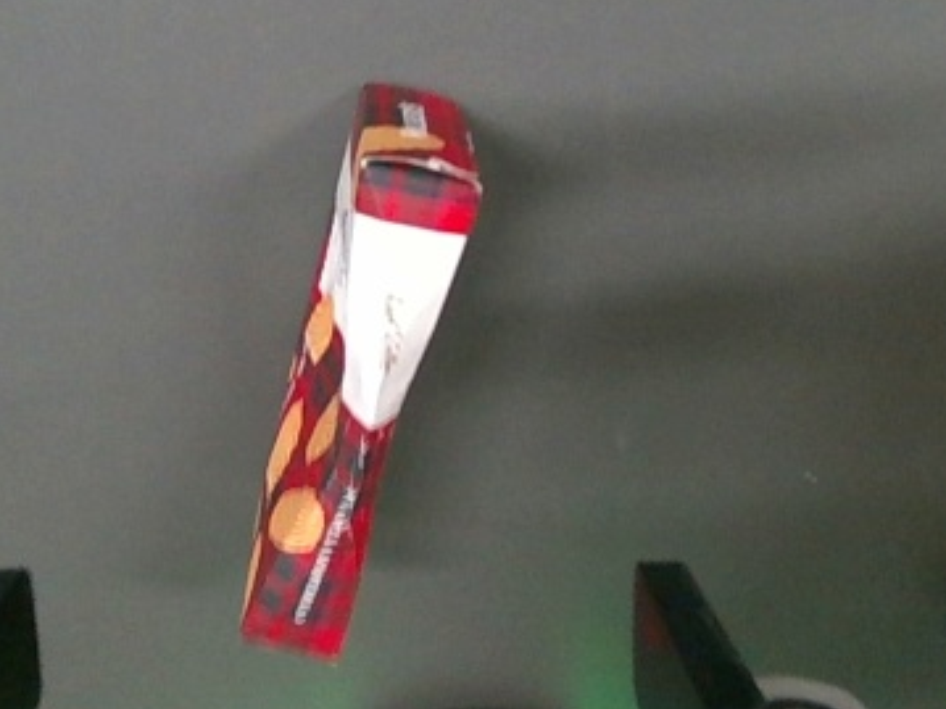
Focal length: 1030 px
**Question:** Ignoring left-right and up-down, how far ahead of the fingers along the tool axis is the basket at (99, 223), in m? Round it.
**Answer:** Can't see any basket

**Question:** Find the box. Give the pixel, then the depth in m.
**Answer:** (357, 394), 0.34m

